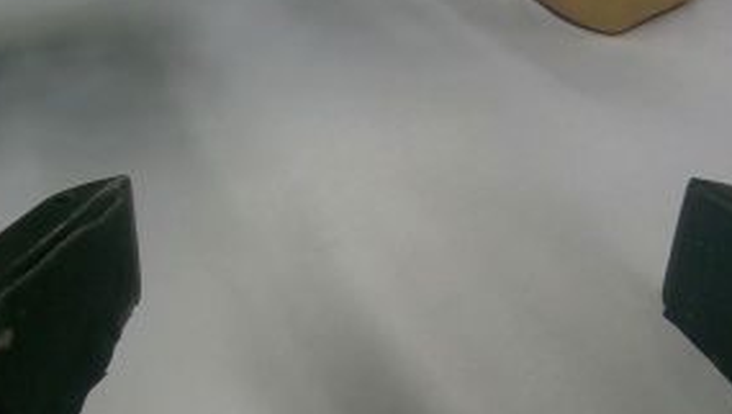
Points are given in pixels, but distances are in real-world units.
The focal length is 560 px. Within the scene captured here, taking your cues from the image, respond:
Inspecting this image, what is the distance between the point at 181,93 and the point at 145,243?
0.090m

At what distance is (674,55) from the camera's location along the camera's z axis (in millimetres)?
233

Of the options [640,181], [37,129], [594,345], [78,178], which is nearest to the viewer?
[594,345]

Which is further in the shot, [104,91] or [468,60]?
[104,91]

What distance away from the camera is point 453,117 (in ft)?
0.761

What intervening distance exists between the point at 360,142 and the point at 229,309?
0.281ft

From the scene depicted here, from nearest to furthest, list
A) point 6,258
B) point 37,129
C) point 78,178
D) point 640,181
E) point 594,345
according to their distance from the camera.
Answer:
point 6,258 → point 594,345 → point 640,181 → point 78,178 → point 37,129

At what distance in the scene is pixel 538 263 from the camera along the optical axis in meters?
0.186

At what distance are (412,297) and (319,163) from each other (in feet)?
0.236

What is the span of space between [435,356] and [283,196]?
8.7cm

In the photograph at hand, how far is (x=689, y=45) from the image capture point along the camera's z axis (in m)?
0.235

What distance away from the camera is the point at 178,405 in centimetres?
17.5

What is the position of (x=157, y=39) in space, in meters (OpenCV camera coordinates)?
(-0.118, -0.095, 0.307)

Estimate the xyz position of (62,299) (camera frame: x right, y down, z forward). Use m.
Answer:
(-0.037, 0.011, 0.067)

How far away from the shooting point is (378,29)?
278 millimetres

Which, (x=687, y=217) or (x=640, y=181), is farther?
(x=640, y=181)

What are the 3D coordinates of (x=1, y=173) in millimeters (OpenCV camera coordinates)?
(-174, -16, 257)

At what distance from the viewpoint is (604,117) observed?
21.9 centimetres

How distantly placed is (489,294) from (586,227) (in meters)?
0.042

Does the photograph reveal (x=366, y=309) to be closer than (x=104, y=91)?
Yes

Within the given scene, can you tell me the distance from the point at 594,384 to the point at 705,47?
15.7 cm

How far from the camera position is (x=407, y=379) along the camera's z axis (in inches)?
6.67

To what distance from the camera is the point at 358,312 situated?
185 millimetres
